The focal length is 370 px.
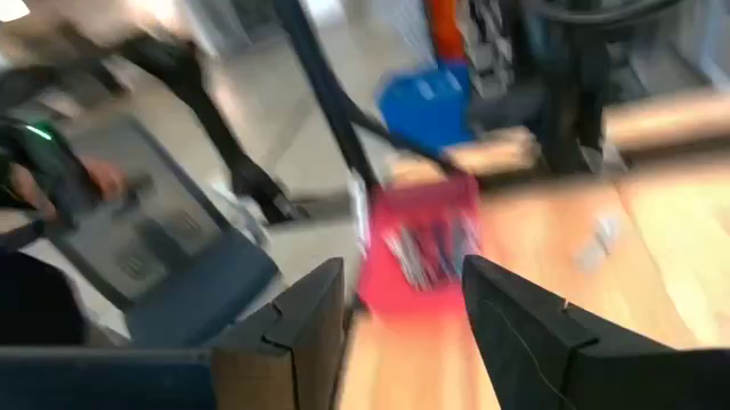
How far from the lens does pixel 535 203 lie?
0.639m

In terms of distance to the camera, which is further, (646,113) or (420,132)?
(420,132)

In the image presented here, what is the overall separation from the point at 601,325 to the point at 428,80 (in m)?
2.573

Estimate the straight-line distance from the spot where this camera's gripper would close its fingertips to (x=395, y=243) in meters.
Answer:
0.558

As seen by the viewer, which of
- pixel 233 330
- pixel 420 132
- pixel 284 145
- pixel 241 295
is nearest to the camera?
pixel 233 330

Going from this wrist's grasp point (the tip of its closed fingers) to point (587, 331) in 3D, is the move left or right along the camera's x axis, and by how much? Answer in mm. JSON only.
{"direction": "right", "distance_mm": 26}

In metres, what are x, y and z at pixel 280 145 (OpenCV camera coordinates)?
(-0.779, -0.561, 3.315)

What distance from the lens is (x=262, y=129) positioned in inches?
147.37

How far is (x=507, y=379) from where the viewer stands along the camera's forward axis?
0.261ft

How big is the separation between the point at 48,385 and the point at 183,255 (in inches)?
61.75

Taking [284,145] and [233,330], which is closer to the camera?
[233,330]

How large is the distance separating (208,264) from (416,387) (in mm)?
1106

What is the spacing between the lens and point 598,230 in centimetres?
55.0

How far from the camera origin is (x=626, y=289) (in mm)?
469

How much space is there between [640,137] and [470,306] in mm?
734

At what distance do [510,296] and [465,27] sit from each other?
2268mm

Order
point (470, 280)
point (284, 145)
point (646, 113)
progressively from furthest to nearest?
point (284, 145), point (646, 113), point (470, 280)

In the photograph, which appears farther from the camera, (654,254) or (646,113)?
(646,113)

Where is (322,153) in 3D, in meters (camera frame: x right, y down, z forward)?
(-0.356, -0.436, 2.960)

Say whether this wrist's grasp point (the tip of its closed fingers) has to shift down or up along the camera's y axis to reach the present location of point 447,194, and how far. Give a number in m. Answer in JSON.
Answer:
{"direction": "up", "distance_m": 0.043}

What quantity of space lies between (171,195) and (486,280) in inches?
57.93

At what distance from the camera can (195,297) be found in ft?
4.055

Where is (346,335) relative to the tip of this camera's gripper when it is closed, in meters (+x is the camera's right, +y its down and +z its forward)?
(-0.042, 0.179, 0.459)

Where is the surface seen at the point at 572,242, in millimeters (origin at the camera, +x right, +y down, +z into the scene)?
(311, 52, 553)

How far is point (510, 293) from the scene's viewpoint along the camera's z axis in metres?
0.078

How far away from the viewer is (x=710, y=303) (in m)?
0.424

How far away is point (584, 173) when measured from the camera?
25.05 inches
